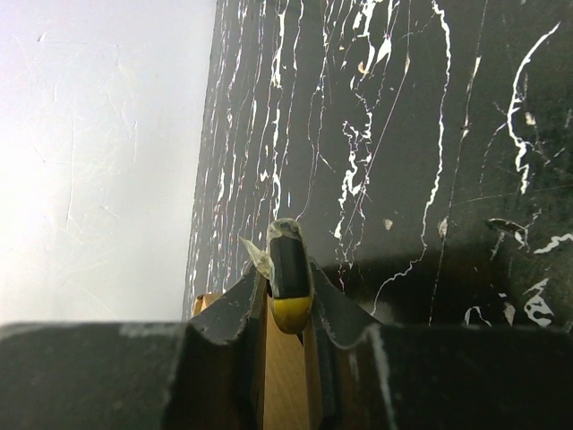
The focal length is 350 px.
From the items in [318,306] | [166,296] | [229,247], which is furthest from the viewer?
[166,296]

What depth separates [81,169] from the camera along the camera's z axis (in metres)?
0.632

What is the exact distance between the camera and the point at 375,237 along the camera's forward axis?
0.141 metres

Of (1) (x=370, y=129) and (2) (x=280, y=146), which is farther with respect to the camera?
(2) (x=280, y=146)

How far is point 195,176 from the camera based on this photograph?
0.708 m

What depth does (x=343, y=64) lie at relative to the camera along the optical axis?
0.583 ft

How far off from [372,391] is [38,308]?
0.772m

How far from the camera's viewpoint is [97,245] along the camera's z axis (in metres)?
0.655

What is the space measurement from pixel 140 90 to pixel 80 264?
1.127ft

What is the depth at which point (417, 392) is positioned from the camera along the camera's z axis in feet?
0.098

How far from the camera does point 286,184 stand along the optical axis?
23.6 centimetres

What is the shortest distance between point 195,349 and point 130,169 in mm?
695

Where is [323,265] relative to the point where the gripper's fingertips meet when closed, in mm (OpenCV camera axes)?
(19, 4, 30)

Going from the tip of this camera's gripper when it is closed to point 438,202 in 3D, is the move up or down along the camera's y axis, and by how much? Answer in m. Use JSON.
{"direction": "up", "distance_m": 0.025}

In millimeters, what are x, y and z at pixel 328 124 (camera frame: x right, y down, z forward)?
(20, -51, 188)

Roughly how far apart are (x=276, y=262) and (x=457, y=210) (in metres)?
0.057

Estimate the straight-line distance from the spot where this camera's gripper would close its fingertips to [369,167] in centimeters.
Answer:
5.4

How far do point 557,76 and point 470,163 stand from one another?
2.9 centimetres

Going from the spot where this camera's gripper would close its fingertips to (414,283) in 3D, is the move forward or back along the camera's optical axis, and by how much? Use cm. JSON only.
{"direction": "back", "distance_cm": 3.0}

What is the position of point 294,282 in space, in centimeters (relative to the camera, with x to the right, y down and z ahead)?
(0.1, 1.9, 10.2)

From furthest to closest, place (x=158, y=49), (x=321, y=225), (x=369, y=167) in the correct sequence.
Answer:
(x=158, y=49)
(x=321, y=225)
(x=369, y=167)

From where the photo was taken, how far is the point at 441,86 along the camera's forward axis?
115 millimetres

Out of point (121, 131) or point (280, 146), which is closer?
point (280, 146)

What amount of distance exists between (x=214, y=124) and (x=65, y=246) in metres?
0.370

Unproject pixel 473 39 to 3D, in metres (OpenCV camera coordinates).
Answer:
(0.056, -0.054, 0.105)

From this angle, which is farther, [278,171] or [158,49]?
[158,49]

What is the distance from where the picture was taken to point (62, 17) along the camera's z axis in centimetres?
59.6
